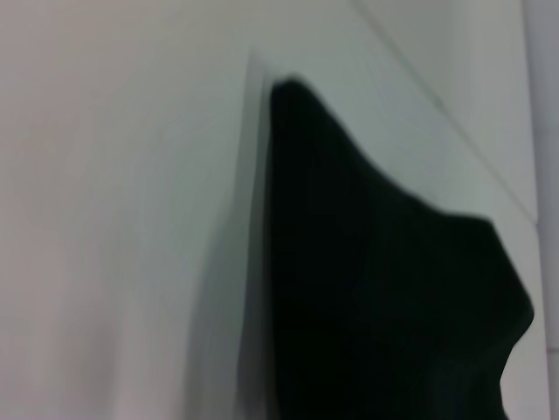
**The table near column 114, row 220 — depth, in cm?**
19.5 cm

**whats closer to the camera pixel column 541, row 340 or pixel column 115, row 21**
pixel column 115, row 21

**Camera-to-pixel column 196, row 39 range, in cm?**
24.3 cm

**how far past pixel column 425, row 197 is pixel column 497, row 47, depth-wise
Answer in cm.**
29.2 cm

